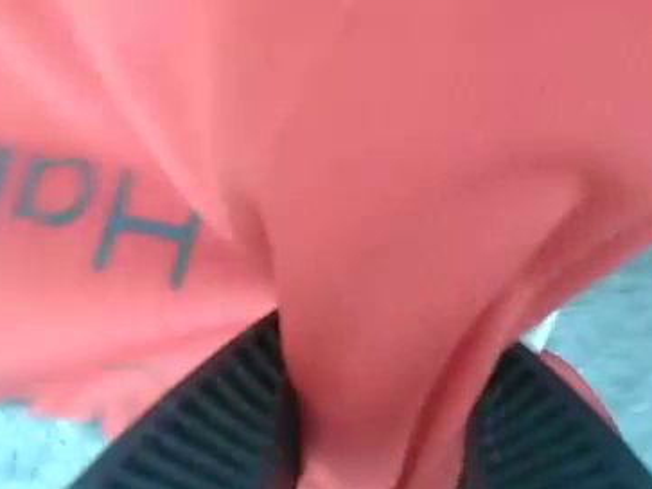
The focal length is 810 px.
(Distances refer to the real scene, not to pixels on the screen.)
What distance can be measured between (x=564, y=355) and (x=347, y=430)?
0.089m

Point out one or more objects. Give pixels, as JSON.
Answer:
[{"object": "red shirt", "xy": [383, 80]}]

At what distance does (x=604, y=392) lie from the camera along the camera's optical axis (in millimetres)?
194

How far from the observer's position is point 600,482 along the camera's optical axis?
90mm

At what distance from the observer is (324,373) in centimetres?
12.1

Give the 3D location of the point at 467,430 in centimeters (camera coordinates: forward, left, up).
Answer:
(10.4, -1.8, -2.4)

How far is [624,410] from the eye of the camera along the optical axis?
0.643 feet

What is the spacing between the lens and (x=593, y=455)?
0.094 m

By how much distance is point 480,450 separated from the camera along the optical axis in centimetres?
9.8

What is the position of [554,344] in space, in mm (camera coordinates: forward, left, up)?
(189, -54, -24)

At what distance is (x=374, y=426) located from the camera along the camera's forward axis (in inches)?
4.63

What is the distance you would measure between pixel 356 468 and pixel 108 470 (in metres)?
0.039

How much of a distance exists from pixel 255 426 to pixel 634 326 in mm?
113

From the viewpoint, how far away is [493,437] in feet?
0.327
